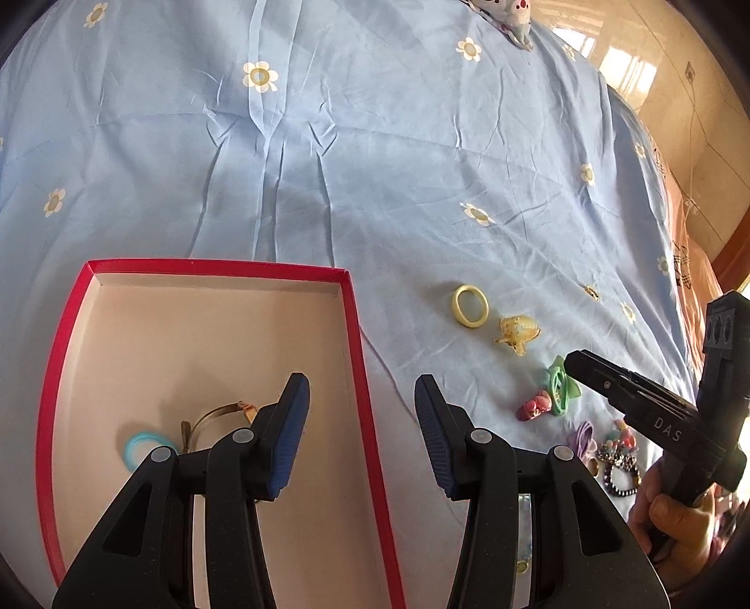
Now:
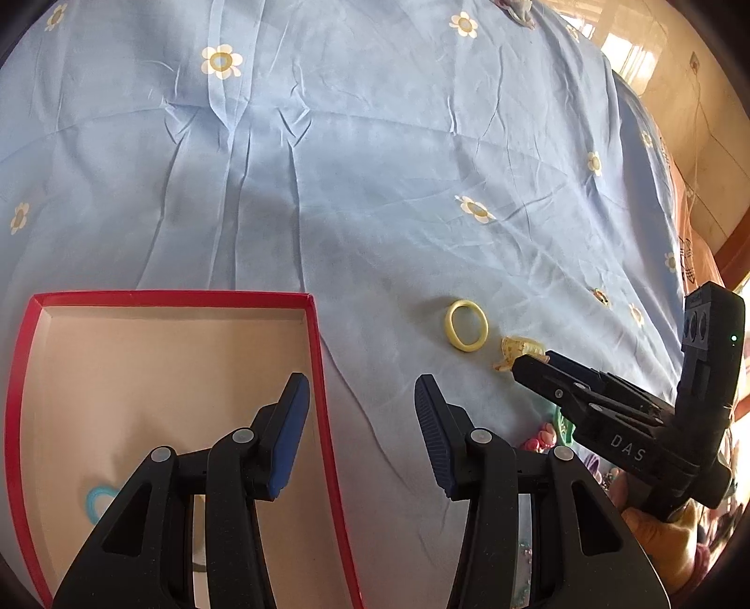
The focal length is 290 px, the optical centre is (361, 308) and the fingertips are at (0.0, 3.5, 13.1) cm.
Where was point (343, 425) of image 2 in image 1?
[372, 380]
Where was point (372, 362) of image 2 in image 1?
[393, 332]
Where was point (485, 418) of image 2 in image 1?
[488, 382]
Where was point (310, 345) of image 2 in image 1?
[345, 311]
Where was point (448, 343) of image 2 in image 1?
[455, 320]
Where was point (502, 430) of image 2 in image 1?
[502, 394]
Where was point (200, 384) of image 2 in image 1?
[247, 344]
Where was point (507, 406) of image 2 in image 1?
[507, 374]
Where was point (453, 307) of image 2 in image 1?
[458, 291]
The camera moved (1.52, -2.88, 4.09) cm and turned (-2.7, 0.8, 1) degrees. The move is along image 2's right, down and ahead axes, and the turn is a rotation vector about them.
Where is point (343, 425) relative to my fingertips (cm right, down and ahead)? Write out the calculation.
In image 1: (372, 380)
Lens distortion: too large to triangulate
Depth ≈ 16.2 cm
Right of the camera ≈ -1.1 cm
Down from the camera ≈ 7.0 cm
From the fingertips = (right, down, depth) − fingertips = (-1.1, 7.0, 16.2) − (0.0, 3.5, 13.1) = (-1.1, 3.5, 3.1) cm
If I closed now, would that point be between the fingertips? no
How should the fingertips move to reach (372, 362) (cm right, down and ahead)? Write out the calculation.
In image 1: (393, 332)
Lens distortion: small
With the camera's turn undone = (393, 332) rotated by (2.7, -0.8, -1) degrees = (389, 318)
Disparity in y = 318 − 362 = -44 px
Pixels from centre = 318 − 308 = 10 px
Depth = (focal length × move down − pixels from centre × move ahead) / disparity = (290 × (-2.88) − 10 × 4.09) / (-44) = (-835.2 − 40.9) / (-44) = -876.1 / (-44) = 19.9 cm
Right of the camera = (x − centre x) × depth / focal length = (372 − 361) × 19.9 / 290 = 0.8 cm
Down from the camera = (y − centre y) × depth / focal length = (362 − 308) × 19.9 / 290 = 3.7 cm
From the fingertips = (right, down, depth) − fingertips = (0.8, 3.7, 19.9) − (0.0, 3.5, 13.1) = (0.8, 0.2, 6.8) cm
If I closed now, would that point be between the fingertips? no
